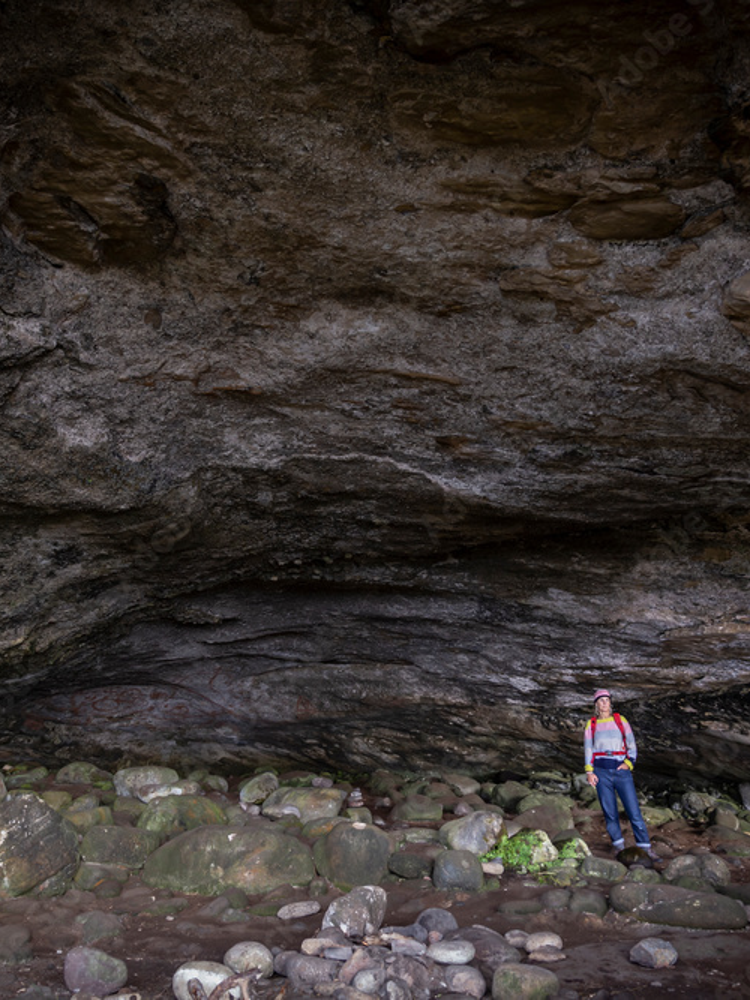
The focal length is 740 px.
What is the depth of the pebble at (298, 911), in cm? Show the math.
Edges: (276, 914), (321, 905)
Actual span ≈ 29.4 cm
Apparent span = √((321 - 276)² + (914 - 905)²) = 46 px
Distance from the camera = focal length × actual span / apparent span = 740 × 29.4 / 46 = 473.0 cm
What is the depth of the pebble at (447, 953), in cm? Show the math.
Edges: (426, 953), (475, 951)
Actual span ≈ 27.4 cm
Apparent span = √((475 - 426)² + (953 - 951)²) = 49 px
Distance from the camera = focal length × actual span / apparent span = 740 × 27.4 / 49 = 413.8 cm
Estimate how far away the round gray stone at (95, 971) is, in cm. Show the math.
Edges: (63, 971), (127, 971)
Actual span ≈ 33.3 cm
Apparent span = 127 - 63 = 64 px
Distance from the camera = focal length × actual span / apparent span = 740 × 33.3 / 64 = 385.0 cm
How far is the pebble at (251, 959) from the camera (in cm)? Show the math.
Edges: (223, 959), (273, 959)
Actual span ≈ 27.2 cm
Apparent span = 273 - 223 = 50 px
Distance from the camera = focal length × actual span / apparent span = 740 × 27.2 / 50 = 402.6 cm
